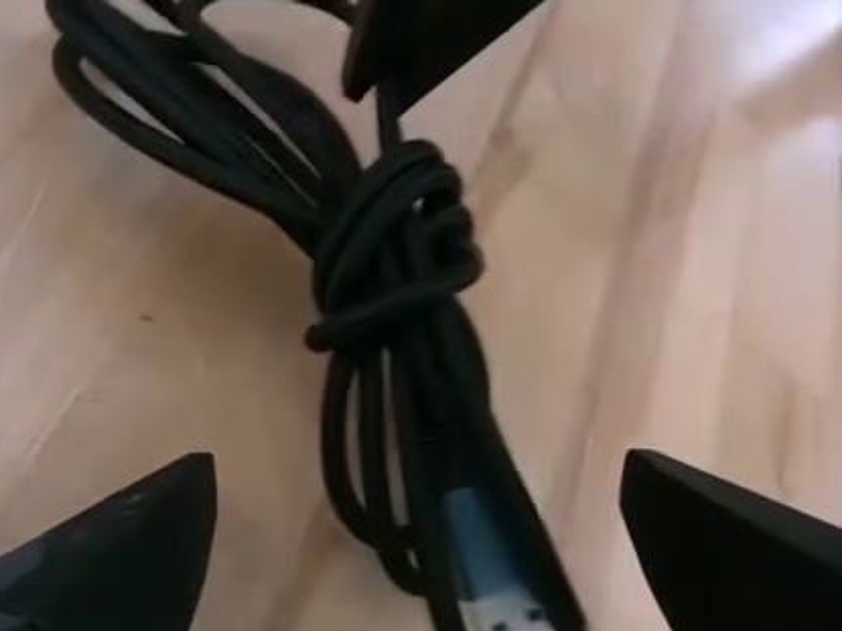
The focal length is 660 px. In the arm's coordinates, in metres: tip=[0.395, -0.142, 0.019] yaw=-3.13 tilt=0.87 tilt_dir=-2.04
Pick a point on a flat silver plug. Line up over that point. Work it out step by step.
Flat silver plug: pixel (498, 621)
Spot straight below the gripper: (410, 486)
Error right in the image ≈ 0.017 m
Error up in the image ≈ -0.021 m
Image right, in the arm's axes = (cos(yaw), sin(yaw)) = (cos(-3.13), sin(-3.13)) = (-1.000, -0.012)
Image up, in the arm's axes = (-sin(yaw), cos(yaw)) = (0.012, -1.000)
Move = error right × image right + error up × image up = 0.017 × (-1.000, -0.012) + (-0.021) × (0.012, -1.000) = (-0.017, 0.021) m
Goal = tip + move = (0.395, -0.142) + (-0.017, 0.021) = (0.378, -0.121) m
Length of the move = √((-0.017)² + 0.021²) = 0.027 m
Lined up before the move (within 0.02 m)? 0.027 ≥ 0.02, so no
